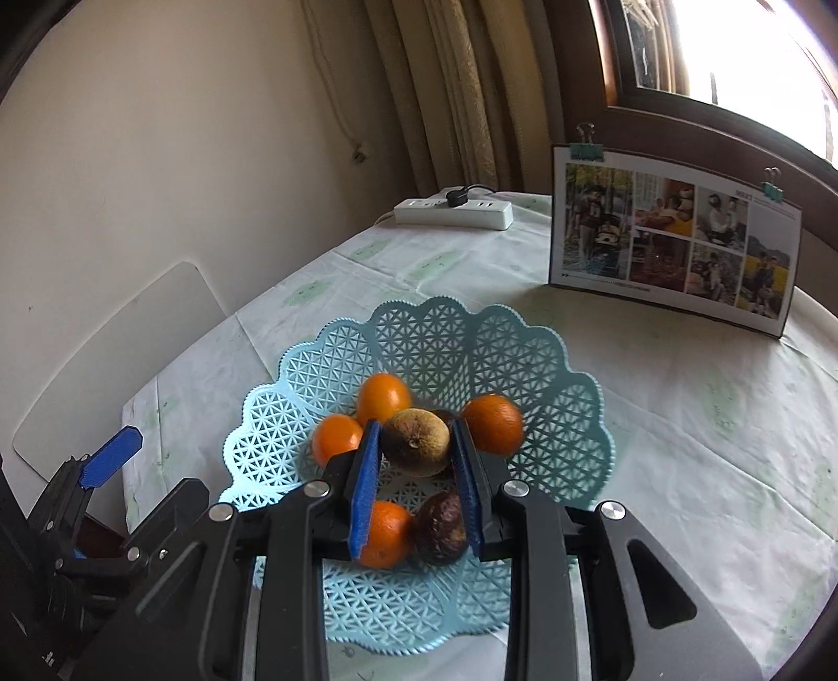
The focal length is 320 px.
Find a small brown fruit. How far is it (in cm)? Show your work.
Position in the image: (414, 436)
Opposite edges: (380, 440), (448, 444)
Size in pixels = sqrt((448 - 380)^2 + (444 - 440)^2) = 68 px
Actual size: about 2.4 cm
Distance = focal length * actual size / size in pixels = 320 * 2.4 / 68 = 11.3 cm
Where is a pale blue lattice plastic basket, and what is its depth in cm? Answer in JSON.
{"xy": [452, 355], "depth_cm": 23.1}
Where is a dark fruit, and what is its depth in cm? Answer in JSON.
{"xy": [440, 530], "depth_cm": 12.9}
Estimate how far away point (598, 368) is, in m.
0.220
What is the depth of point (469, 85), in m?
0.499
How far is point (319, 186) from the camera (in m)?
0.682
